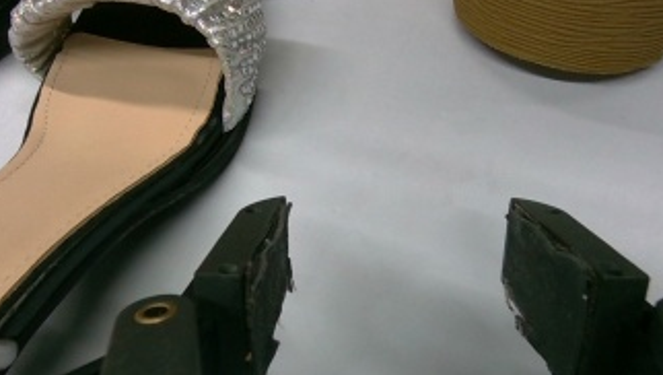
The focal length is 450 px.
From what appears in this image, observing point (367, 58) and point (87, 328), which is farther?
point (367, 58)

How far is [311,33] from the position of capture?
18.7 centimetres

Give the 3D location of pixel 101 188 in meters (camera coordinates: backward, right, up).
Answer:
(-0.127, -0.063, 0.000)

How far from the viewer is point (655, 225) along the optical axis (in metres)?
0.119

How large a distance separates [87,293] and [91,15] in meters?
0.111

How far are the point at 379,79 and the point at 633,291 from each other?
12.1 centimetres

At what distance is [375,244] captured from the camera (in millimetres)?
131

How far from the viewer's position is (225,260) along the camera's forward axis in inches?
2.84

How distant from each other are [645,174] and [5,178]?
18.7 centimetres

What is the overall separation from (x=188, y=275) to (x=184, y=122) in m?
0.049

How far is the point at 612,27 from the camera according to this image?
129 mm

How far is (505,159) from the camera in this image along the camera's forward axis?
5.45 inches

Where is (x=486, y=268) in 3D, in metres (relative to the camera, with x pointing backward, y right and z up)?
(-0.121, 0.043, -0.023)

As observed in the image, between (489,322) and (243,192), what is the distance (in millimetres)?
86

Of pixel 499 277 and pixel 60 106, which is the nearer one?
pixel 499 277

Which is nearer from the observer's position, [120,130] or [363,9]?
[120,130]

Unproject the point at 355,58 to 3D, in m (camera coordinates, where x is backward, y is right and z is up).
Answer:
(-0.174, 0.009, 0.050)

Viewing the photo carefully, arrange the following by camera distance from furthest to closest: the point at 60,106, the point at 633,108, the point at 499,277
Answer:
the point at 60,106
the point at 633,108
the point at 499,277

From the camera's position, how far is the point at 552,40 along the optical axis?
0.138 m

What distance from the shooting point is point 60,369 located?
12.3 cm

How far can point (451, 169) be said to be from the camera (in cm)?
14.0

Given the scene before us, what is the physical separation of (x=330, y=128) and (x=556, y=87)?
7.9 cm

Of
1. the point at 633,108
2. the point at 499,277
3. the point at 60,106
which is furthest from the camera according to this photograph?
the point at 60,106
